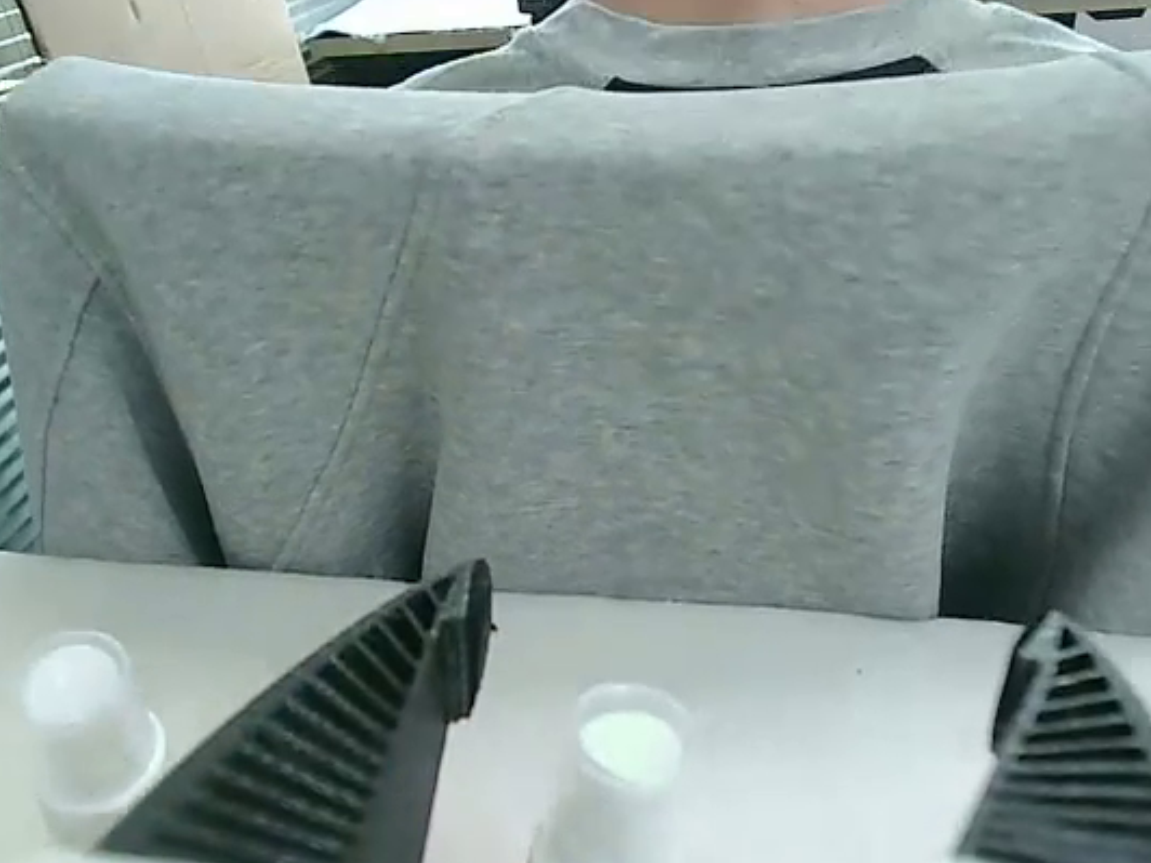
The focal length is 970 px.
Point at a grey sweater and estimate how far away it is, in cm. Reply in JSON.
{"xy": [587, 321], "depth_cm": 30.1}
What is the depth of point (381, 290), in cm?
31.2
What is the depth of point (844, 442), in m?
0.304
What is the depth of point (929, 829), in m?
0.285
